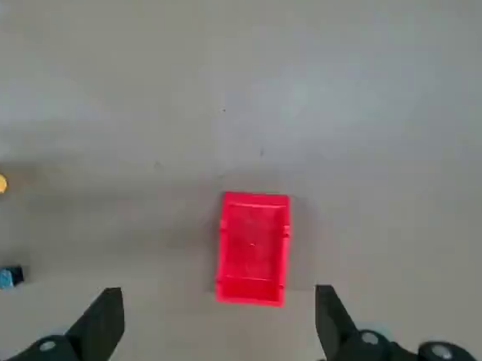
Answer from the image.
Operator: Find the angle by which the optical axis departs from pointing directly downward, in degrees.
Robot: 9
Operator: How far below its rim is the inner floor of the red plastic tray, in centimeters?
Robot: 7
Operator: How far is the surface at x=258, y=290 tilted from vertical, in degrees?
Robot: 3
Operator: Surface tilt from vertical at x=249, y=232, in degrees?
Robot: 88
